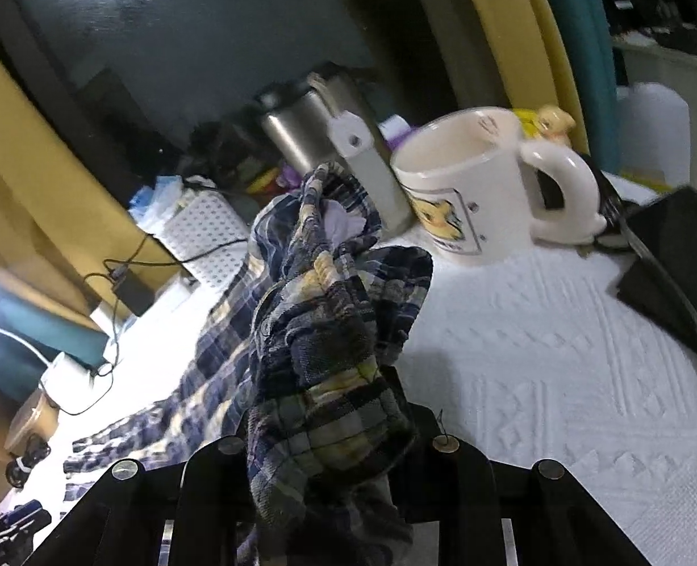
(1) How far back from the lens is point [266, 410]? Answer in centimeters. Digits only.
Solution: 7.3
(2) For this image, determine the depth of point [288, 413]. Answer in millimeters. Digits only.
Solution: 73
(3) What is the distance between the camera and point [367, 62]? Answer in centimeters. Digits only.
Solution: 49.4
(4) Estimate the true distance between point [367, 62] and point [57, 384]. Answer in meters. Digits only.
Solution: 0.760
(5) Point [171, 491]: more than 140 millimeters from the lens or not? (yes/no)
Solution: no
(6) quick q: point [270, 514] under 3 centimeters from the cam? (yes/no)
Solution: no
